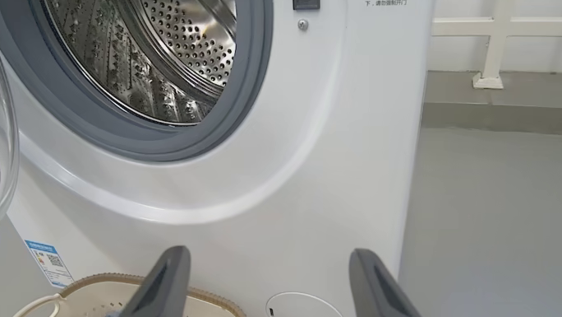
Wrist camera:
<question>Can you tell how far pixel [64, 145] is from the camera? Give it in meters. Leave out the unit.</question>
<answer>0.479</answer>
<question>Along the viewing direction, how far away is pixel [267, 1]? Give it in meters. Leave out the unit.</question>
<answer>0.328</answer>
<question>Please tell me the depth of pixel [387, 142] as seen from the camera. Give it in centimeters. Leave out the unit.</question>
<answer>33.8</answer>
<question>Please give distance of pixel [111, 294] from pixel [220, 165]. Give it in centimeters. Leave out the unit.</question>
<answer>25.8</answer>
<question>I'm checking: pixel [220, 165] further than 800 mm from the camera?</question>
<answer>nope</answer>
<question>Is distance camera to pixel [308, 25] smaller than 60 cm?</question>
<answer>yep</answer>
